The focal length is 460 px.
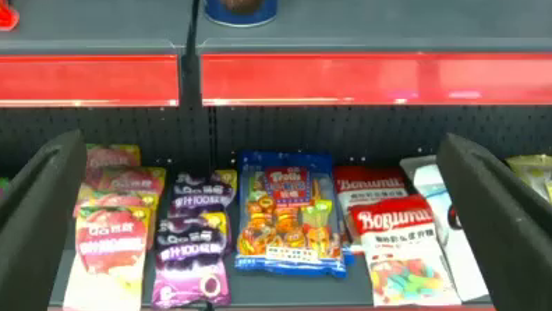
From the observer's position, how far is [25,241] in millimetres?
85

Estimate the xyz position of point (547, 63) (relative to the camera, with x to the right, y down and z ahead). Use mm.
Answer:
(208, -71, 377)

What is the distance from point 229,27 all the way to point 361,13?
118 millimetres

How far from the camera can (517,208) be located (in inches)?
4.02

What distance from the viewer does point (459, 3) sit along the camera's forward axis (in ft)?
1.433

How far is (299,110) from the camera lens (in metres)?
0.770

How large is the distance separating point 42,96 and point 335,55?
9.19 inches

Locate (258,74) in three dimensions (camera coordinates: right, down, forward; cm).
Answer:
(-1.4, -6.2, 35.5)

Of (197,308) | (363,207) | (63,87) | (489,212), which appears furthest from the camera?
(363,207)

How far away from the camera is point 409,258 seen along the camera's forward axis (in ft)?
2.255

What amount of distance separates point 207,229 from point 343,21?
411 mm

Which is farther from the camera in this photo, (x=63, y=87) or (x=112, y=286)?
(x=112, y=286)

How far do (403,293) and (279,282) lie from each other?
17.6cm

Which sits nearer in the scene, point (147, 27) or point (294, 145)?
point (147, 27)

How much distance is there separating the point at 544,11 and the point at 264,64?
0.264 m

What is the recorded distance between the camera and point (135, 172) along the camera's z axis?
774 mm

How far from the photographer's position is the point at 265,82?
1.172 feet

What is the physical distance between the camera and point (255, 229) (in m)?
0.687

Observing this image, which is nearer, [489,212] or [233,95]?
[489,212]

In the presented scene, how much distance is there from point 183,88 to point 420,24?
0.204m

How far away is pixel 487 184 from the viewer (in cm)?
11.0

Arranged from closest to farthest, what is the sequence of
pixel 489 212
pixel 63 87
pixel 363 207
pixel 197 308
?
pixel 489 212 → pixel 63 87 → pixel 197 308 → pixel 363 207

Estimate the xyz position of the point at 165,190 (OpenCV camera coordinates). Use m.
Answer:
(-0.191, 0.060, 0.771)
